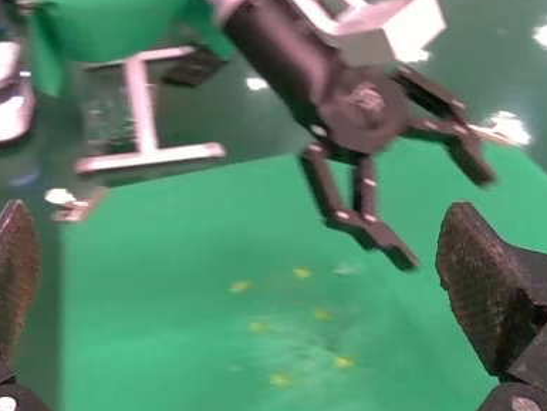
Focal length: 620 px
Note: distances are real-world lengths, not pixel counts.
point (151, 283) to point (13, 187) straight line - 1.67m.
dist point (236, 70) to point (121, 154) - 0.83m.
distance from camera to point (121, 154) - 2.23m.
point (13, 187) range from camera - 2.12m.
Euclidean distance point (334, 81) to point (95, 263) - 0.38m.
point (151, 283) z distance from camera - 0.66m.
sensor-to-point (95, 263) distance - 0.68m.
camera range to point (236, 70) - 2.83m.
